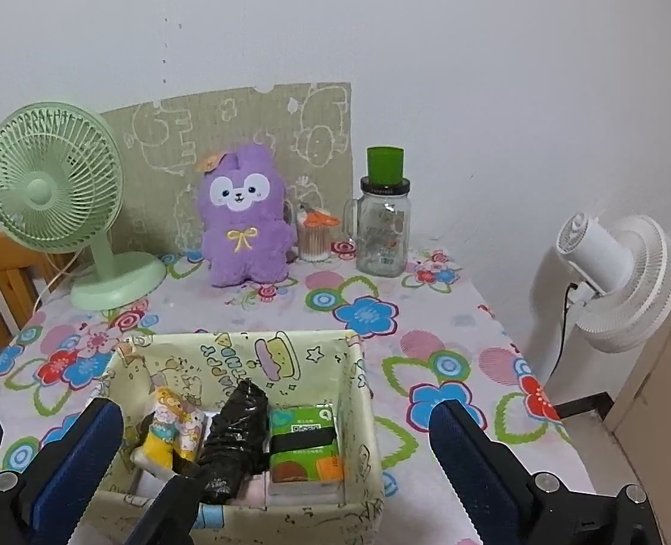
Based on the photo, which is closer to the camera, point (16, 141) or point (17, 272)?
point (16, 141)

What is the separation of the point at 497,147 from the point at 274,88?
410mm

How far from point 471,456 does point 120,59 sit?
2.198 ft

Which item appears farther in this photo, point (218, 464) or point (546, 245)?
point (546, 245)

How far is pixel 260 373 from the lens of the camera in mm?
287

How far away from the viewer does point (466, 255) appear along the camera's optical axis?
0.719 metres

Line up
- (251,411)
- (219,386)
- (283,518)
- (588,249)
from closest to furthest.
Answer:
(283,518) → (251,411) → (219,386) → (588,249)

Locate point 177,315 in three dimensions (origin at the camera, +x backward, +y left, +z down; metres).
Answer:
(-0.462, 0.210, 0.057)

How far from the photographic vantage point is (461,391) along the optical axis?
1.146 feet

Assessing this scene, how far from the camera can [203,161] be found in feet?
1.812

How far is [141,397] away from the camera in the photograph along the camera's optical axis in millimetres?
267

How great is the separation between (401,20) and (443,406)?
23.93 inches

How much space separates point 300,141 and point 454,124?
272 mm

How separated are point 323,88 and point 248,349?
0.448 metres

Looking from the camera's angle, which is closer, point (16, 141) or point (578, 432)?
point (16, 141)

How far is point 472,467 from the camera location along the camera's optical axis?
0.266 feet

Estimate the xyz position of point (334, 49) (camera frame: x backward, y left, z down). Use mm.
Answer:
(-515, -12, -356)

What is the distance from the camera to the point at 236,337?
0.275 meters

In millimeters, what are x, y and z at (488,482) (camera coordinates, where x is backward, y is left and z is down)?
(-73, -38, 48)

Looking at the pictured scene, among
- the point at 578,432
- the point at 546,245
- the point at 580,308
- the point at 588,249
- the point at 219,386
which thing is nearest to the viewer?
the point at 219,386

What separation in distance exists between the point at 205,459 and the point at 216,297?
306 mm

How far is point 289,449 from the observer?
9.95 inches

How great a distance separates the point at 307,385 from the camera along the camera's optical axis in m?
0.294
